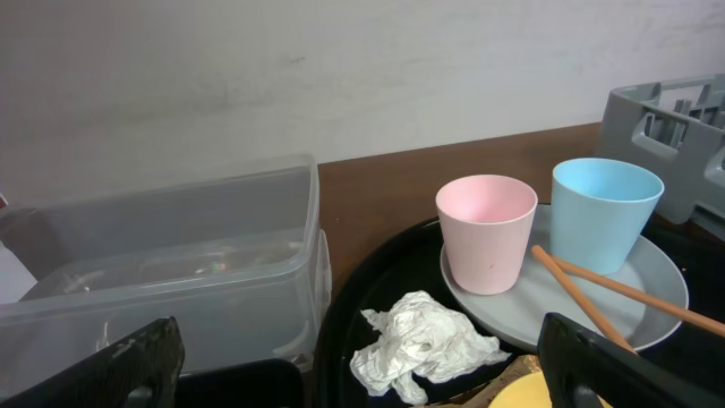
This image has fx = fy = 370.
(1) Tell me how far into the scene the surface at (506, 50) sits, measured from the camera. I need it in centimeters.
Solution: The camera is 56.7 centimetres from the surface at (506, 50).
(2) Tell me how far into the scene the surface at (547, 330) sits, measured from the camera. I need it in centimeters.
Solution: The camera is 9.1 centimetres from the surface at (547, 330).
(3) Tell me how far into the scene the crumpled white tissue at (425, 342) sits, measured from the camera. I need it in centimeters.
Solution: The camera is 24.0 centimetres from the crumpled white tissue at (425, 342).
(4) Tell me how far into the scene the surface at (682, 152) sits, measured from the camera. I need it in centimeters.
Solution: The camera is 36.0 centimetres from the surface at (682, 152).
(5) Tell me how far into the scene the surface at (47, 134) sits, measured from the camera. I need it in centimeters.
Solution: The camera is 55.2 centimetres from the surface at (47, 134).
(6) Tell me how far into the scene the surface at (509, 315) sits, measured from the camera. I need it in centimeters.
Solution: The camera is 29.4 centimetres from the surface at (509, 315).
(7) distance the crumpled white tissue at (425, 342) and the surface at (682, 152)
I need it in centimeters.
Solution: About 33.2 centimetres, straight-line.
